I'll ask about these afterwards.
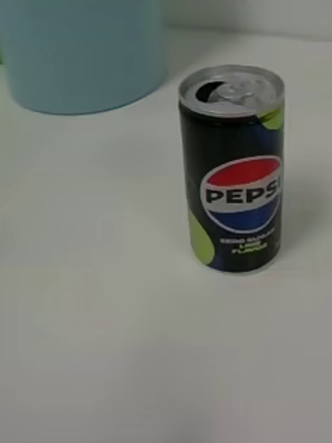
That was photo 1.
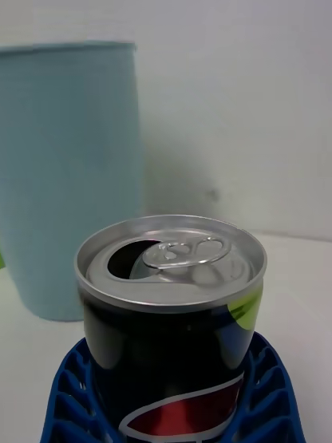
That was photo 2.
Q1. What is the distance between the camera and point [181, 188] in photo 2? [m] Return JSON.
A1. {"answer_m": 0.421}

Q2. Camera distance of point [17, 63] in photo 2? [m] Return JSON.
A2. {"answer_m": 0.192}

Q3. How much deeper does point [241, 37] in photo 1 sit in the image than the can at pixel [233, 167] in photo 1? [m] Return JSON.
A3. {"answer_m": 0.300}

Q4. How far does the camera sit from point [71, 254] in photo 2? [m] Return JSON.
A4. {"answer_m": 0.261}

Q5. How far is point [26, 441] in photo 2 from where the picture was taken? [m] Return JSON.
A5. {"answer_m": 0.193}

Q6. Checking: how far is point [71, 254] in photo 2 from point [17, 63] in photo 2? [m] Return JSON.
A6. {"answer_m": 0.142}

